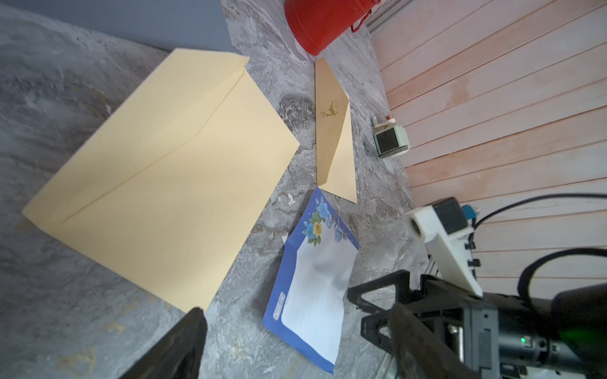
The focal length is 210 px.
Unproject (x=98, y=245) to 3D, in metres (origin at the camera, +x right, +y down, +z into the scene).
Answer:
(-0.122, 0.030, 0.130)

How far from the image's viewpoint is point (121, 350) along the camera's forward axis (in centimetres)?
12.8

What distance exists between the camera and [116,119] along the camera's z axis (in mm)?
149

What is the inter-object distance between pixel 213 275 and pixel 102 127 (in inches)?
4.93

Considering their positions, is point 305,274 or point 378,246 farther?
point 378,246

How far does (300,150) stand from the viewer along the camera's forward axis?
29.1 cm

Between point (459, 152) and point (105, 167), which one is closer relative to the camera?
point (105, 167)

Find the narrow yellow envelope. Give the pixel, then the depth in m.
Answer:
(333, 145), 0.299 m

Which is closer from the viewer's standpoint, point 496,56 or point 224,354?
point 224,354

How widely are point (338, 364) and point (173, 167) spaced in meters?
0.275

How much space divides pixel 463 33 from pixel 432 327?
70.3 cm

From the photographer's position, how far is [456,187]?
61.3cm

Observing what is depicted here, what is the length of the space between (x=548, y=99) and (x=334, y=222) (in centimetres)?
59.5

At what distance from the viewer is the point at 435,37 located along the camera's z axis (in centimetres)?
59.4

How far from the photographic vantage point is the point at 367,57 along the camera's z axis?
0.583m

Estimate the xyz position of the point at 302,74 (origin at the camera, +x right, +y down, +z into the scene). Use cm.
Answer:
(0.6, -17.4, 33.1)

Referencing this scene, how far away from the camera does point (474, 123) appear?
22.43 inches

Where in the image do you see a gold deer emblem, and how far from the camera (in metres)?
(331, 110), 0.318 metres

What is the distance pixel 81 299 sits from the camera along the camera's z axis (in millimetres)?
121
